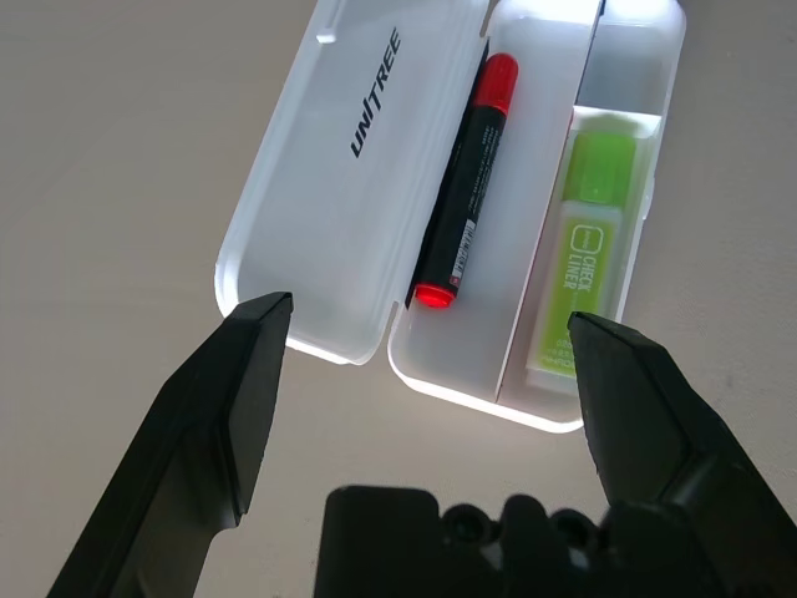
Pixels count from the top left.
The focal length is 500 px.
What is the depth value of the lime-green highlighter in cm? -> Its depth is about 20.2 cm.
Find the real distance, not the image one, between the red marker and the lime-green highlighter. (in cm) -> Just about 5.5 cm.
Teleop here, how wide is the red marker so I can set the jaws in cm? -> Looks like 2.0 cm.
